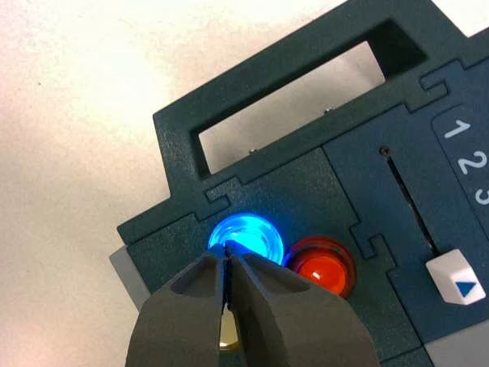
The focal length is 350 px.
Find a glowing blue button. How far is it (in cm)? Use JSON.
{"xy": [247, 235], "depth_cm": 14.6}
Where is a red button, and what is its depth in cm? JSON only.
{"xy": [324, 266], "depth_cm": 14.3}
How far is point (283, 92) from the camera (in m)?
0.23
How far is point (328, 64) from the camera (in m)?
0.22
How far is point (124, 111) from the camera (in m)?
0.24
